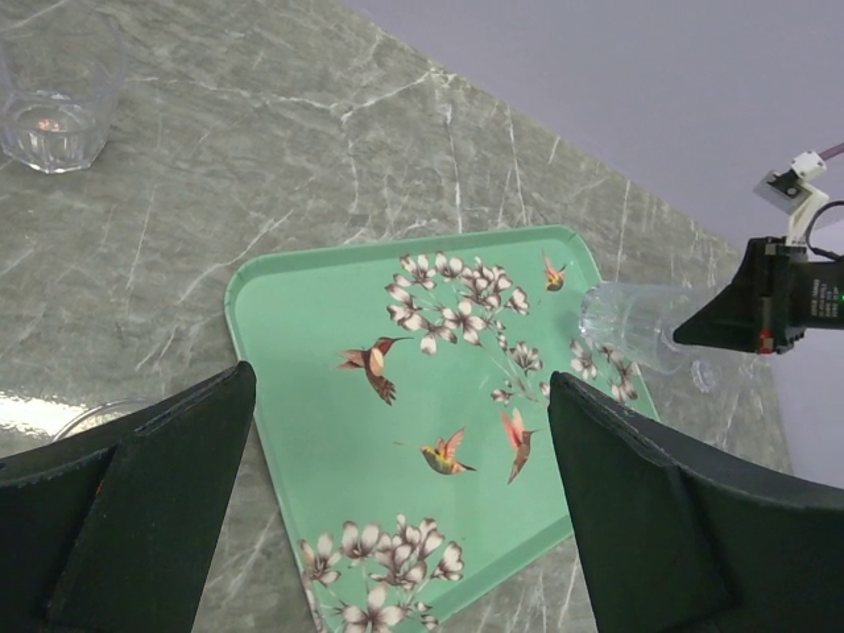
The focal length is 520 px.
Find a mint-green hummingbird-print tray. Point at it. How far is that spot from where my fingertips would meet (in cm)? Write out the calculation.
Where the fingertips would meet: at (399, 381), depth ≈ 14.9 cm
Mint-green hummingbird-print tray: at (402, 356), depth ≈ 45.7 cm
Forward = object depth − fingertip depth = 45.7 − 14.9 = 30.8 cm
Right of the fingertips ≈ -0.9 cm
Down from the fingertips ≈ 1.5 cm
Straight-line distance = √(forward² + right² + down²) = √(30.8² + (-0.9)² + 1.5²) = 30.8 cm
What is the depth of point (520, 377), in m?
0.524
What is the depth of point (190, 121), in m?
0.426
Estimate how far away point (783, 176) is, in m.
0.433
